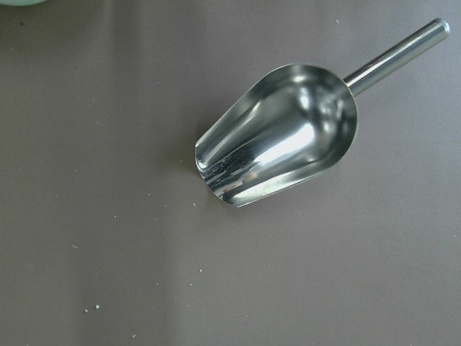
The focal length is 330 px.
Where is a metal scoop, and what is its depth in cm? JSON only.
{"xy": [290, 127], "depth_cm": 29.8}
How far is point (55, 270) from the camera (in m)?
0.311
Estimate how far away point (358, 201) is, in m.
0.323
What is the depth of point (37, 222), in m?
0.310
